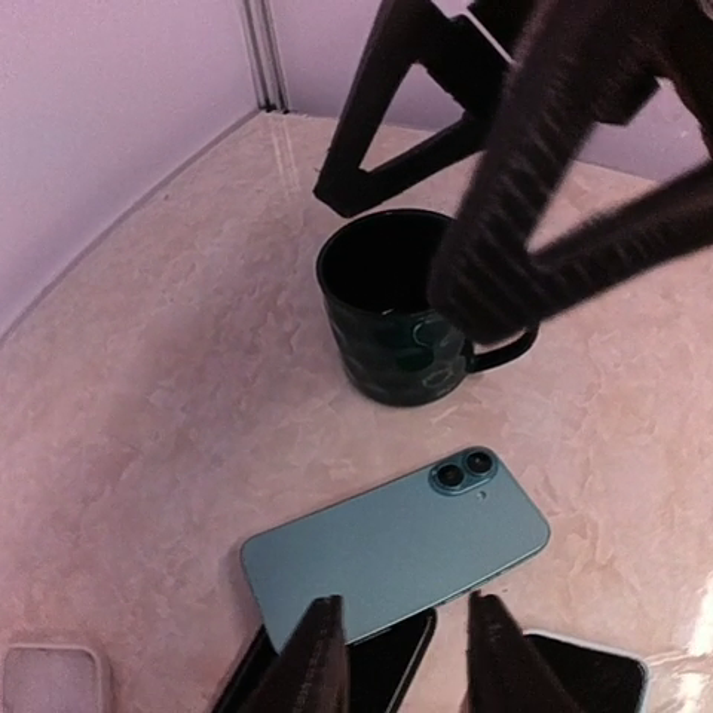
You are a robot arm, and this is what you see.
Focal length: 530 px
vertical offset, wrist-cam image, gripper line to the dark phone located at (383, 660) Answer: 133 mm down
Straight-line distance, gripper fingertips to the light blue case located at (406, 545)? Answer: 156 mm
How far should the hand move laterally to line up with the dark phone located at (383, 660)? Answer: 8 mm left
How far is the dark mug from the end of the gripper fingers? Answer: 185 mm
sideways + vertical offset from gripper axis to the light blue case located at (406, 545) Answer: 3 mm right; 103 mm down
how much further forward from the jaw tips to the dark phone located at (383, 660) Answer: 69 mm
